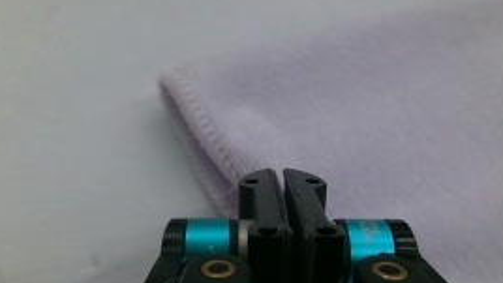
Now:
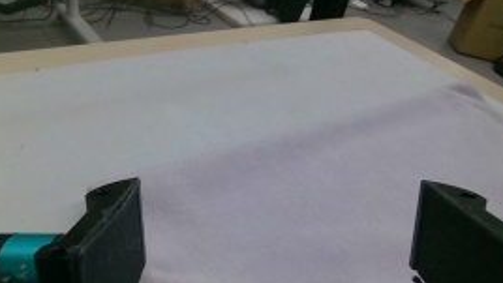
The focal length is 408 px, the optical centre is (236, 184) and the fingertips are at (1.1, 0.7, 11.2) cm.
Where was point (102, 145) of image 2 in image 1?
[176, 10]
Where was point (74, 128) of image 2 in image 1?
out of view
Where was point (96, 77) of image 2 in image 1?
out of view
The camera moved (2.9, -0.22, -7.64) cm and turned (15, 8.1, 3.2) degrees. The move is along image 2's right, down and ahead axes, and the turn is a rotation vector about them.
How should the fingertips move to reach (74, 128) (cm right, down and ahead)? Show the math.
In image 1: out of view, so can't triangulate
Estimated depth ≈ 26.1 cm
Right of the camera = (x - centre x) · depth / focal length = (74 - 236) · 26.1 / 408 = -10.4 cm
Down from the camera = (y - centre y) · depth / focal length = (128 - 184) · 26.1 / 408 = -3.6 cm
From the fingertips = (right, down, depth) - fingertips = (-10.4, -3.6, 26.1) - (1.1, 0.7, 11.2) = (-11.5, -4.3, 14.9) cm
Would closing now pinch that exact spot? no
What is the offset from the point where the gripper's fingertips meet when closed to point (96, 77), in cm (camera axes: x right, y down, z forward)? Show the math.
In image 1: out of view, so can't triangulate
Estimated depth ≈ 31.4 cm
Right of the camera = (x - centre x) · depth / focal length = (96 - 236) · 31.4 / 408 = -10.8 cm
Down from the camera = (y - centre y) · depth / focal length = (77 - 184) · 31.4 / 408 = -8.2 cm
From the fingertips = (right, down, depth) - fingertips = (-10.8, -8.2, 31.4) - (1.1, 0.7, 11.2) = (-11.9, -8.9, 20.2) cm
Would closing now pinch that exact spot? no
